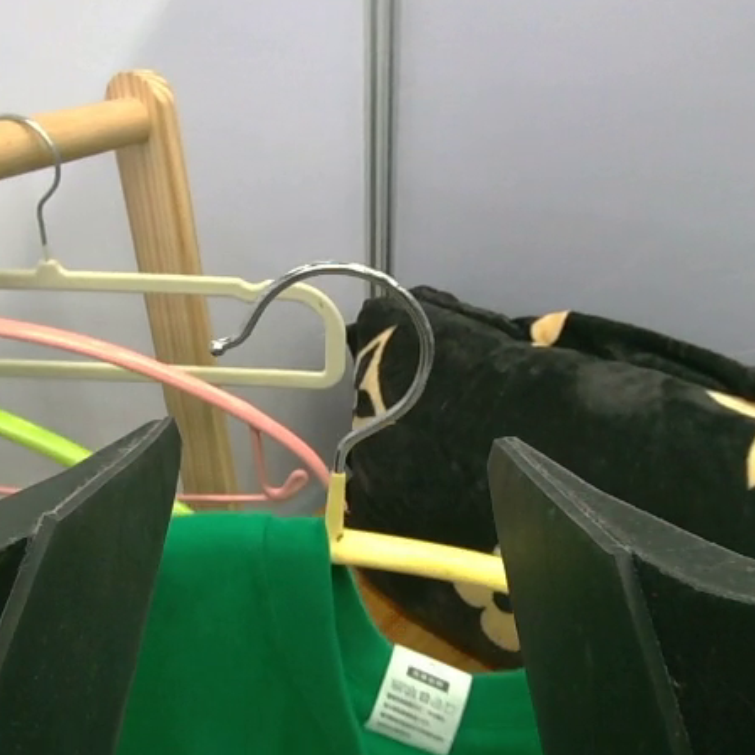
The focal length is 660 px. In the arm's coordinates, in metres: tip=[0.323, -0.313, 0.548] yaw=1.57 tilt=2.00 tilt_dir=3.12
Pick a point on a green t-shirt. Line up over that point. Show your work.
Green t-shirt: at (263, 659)
Spot straight below the gripper: (342, 694)
Offset right in the picture: about -0.023 m
Offset up in the picture: about 0.008 m
Picture right, in the arm's axes = (cos(yaw), sin(yaw)) = (cos(1.57), sin(1.57)) = (0.001, 1.000)
Picture up, in the arm's axes = (-sin(yaw), cos(yaw)) = (-1.000, 0.001)
Move = offset right * picture right + offset up * picture up = -0.023 * (0.001, 1.000) + 0.008 * (-1.000, 0.001) = (-0.008, -0.023) m
New position = tip + move = (0.323, -0.313) + (-0.008, -0.023) = (0.315, -0.336) m
Length of the move = sqrt((-0.008)^2 + (-0.023)^2) = 0.024 m
Already lined up (within 0.02 m)? 0.024 >= 0.02, so no
